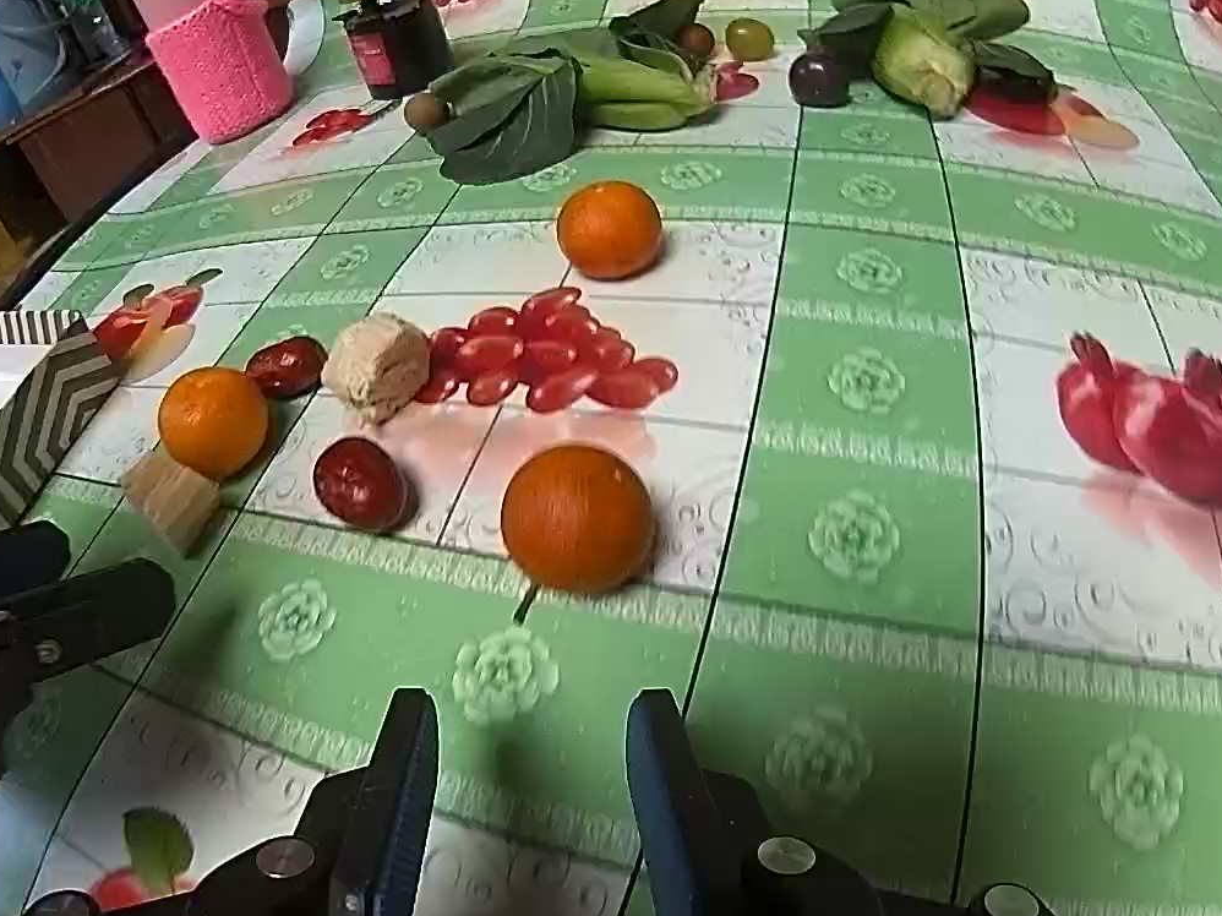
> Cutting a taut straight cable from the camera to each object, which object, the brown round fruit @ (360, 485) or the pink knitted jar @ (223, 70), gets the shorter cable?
The brown round fruit
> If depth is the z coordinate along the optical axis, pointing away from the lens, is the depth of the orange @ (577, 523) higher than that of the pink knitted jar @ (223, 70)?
No
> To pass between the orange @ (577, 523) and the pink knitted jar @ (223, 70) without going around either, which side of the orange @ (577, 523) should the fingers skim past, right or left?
Left
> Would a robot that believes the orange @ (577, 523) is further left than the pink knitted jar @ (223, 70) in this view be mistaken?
Yes
